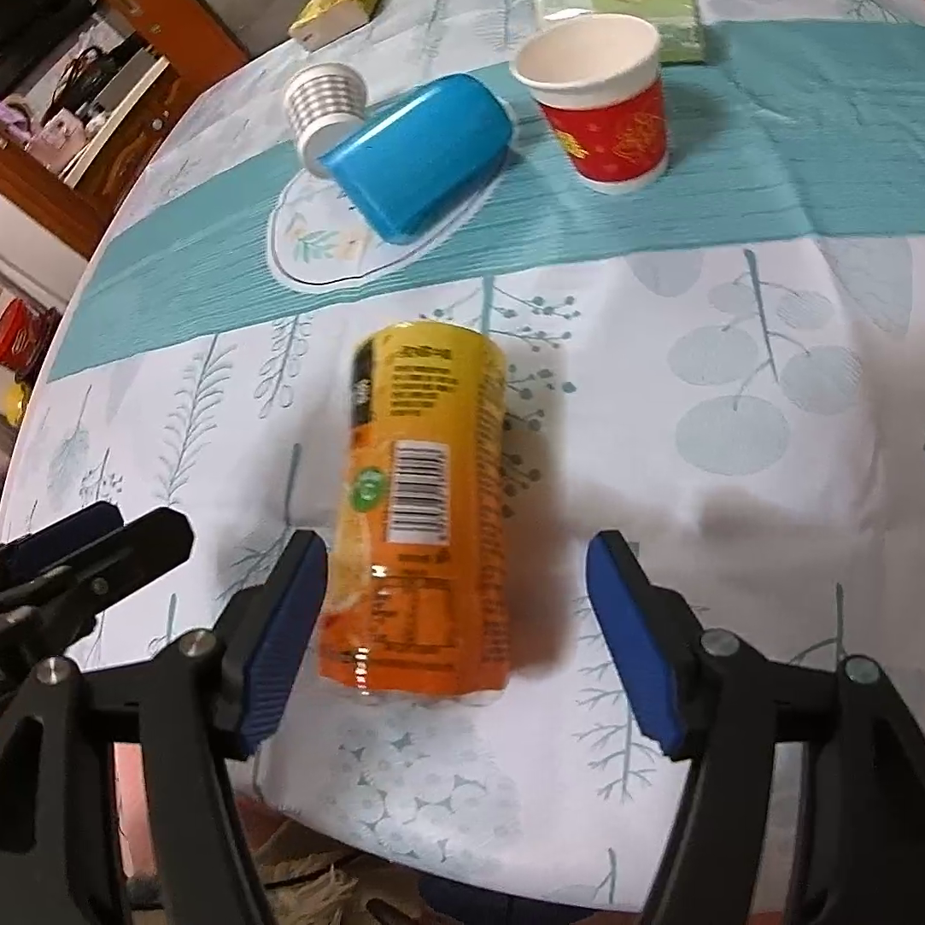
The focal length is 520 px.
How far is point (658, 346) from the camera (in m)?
0.202
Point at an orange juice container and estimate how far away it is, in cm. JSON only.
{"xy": [413, 611], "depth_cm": 13.9}
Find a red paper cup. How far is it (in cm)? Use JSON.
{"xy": [617, 79], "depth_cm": 17.6}
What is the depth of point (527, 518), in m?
0.196
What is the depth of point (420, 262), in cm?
28.1
